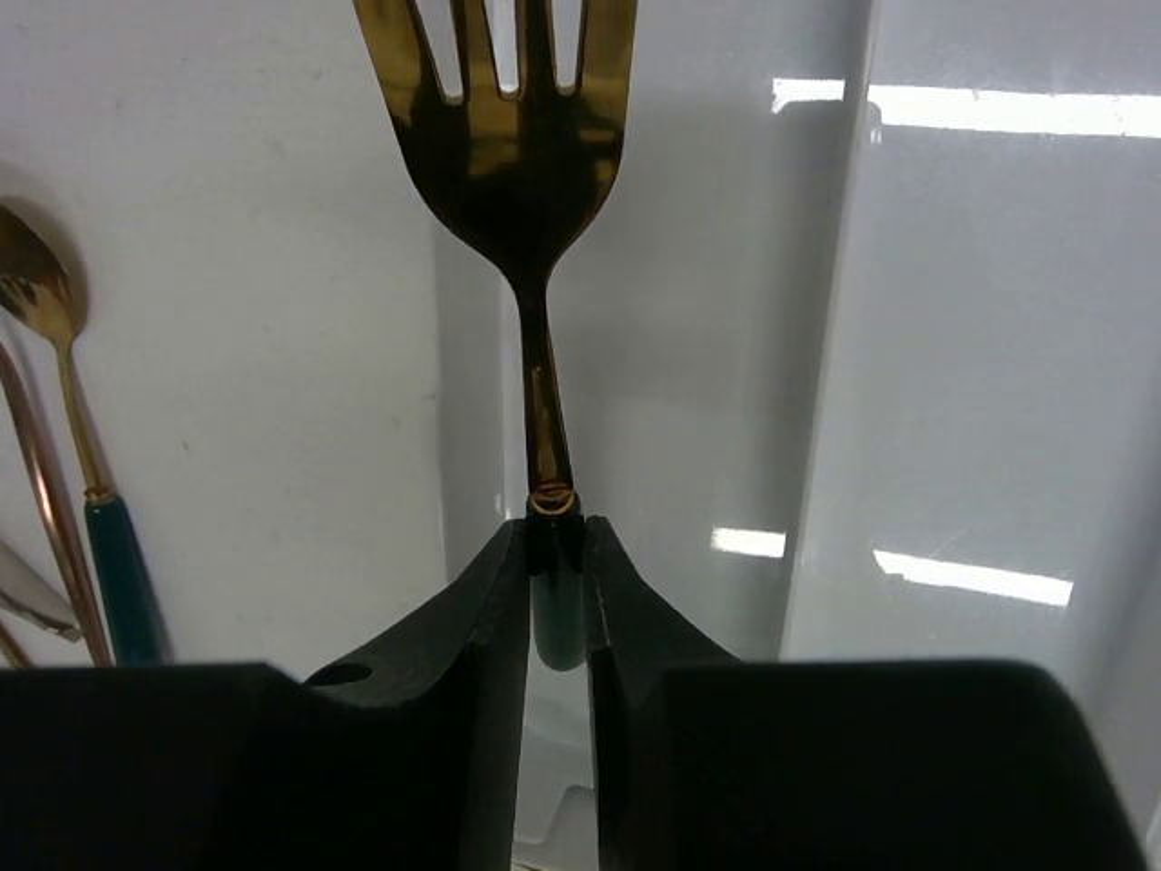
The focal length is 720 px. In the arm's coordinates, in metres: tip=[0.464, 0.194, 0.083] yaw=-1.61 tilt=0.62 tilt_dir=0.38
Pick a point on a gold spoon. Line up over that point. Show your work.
Gold spoon: pixel (39, 294)
Where the gripper would land: (611, 463)
Error right in the image ≈ -0.175 m
Error up in the image ≈ 0.042 m
Image right, in the arm's axes = (cos(yaw), sin(yaw)) = (cos(-1.61), sin(-1.61)) = (-0.039, -0.999)
Image up, in the arm's axes = (-sin(yaw), cos(yaw)) = (0.999, -0.039)
Move = error right × image right + error up × image up = -0.175 × (-0.039, -0.999) + 0.042 × (0.999, -0.039) = (0.049, 0.173) m
Goal = tip + move = (0.464, 0.194) + (0.049, 0.173) = (0.513, 0.367) m
Length of the move = √(0.049² + 0.173²) = 0.180 m
Lined up already (within 0.02 m)? 0.180 ≥ 0.02, so no
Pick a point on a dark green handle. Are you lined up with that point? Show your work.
Dark green handle: pixel (127, 594)
Where the gripper would land: (611, 463)
Error right in the image ≈ -0.182 m
Error up in the image ≈ -0.066 m
Image right, in the arm's axes = (cos(yaw), sin(yaw)) = (cos(-1.61), sin(-1.61)) = (-0.039, -0.999)
Image up, in the arm's axes = (-sin(yaw), cos(yaw)) = (0.999, -0.039)
Move = error right × image right + error up × image up = -0.182 × (-0.039, -0.999) + (-0.066) × (0.999, -0.039) = (-0.059, 0.184) m
Goal = tip + move = (0.464, 0.194) + (-0.059, 0.184) = (0.405, 0.378) m
Length of the move = √((-0.059)² + 0.184²) = 0.193 m
Lined up (within 0.02 m)? 0.193 ≥ 0.02, so no
